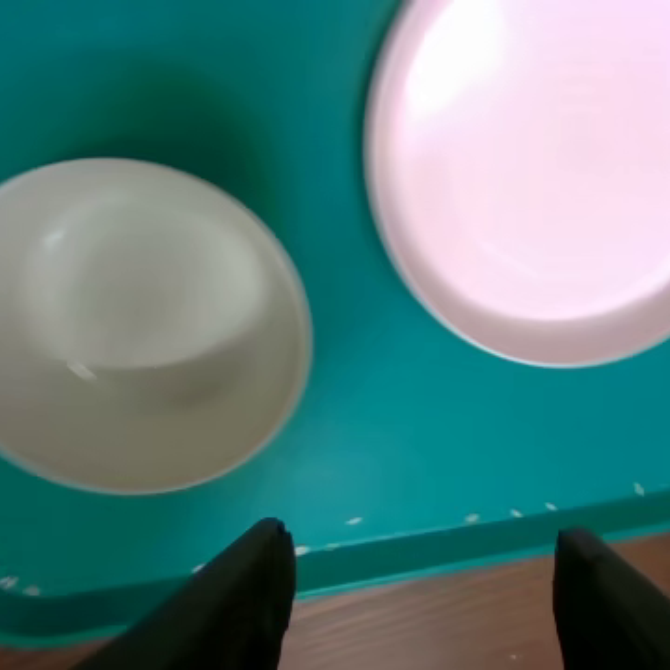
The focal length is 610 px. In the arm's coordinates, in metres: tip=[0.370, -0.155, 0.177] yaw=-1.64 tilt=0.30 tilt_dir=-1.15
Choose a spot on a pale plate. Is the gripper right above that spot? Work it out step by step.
Pale plate: at (583, 120)
Where the gripper would land: (314, 288)
Error right in the image ≈ 0.116 m
Error up in the image ≈ 0.070 m
Image right, in the arm's axes = (cos(yaw), sin(yaw)) = (cos(-1.64), sin(-1.64)) = (-0.069, -0.998)
Image up, in the arm's axes = (-sin(yaw), cos(yaw)) = (0.998, -0.069)
Move = error right * image right + error up * image up = 0.116 * (-0.069, -0.998) + 0.070 * (0.998, -0.069) = (0.062, -0.121) m
Target = tip + move = (0.370, -0.155) + (0.062, -0.121) = (0.432, -0.276) m
Distance to move = sqrt(0.062^2 + (-0.121)^2) = 0.136 m
Lined up (within 0.02 m)? 0.136 >= 0.02, so no
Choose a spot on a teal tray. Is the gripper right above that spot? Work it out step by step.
Teal tray: at (451, 453)
Where the gripper would land: (314, 288)
Error right in the image ≈ 0.063 m
Error up in the image ≈ -0.088 m
Image right, in the arm's axes = (cos(yaw), sin(yaw)) = (cos(-1.64), sin(-1.64)) = (-0.069, -0.998)
Image up, in the arm's axes = (-sin(yaw), cos(yaw)) = (0.998, -0.069)
Move = error right * image right + error up * image up = 0.063 * (-0.069, -0.998) + (-0.088) * (0.998, -0.069) = (-0.092, -0.057) m
Target = tip + move = (0.370, -0.155) + (-0.092, -0.057) = (0.278, -0.212) m
Distance to move = sqrt((-0.092)^2 + (-0.057)^2) = 0.108 m
Lined up (within 0.02 m)? 0.108 >= 0.02, so no
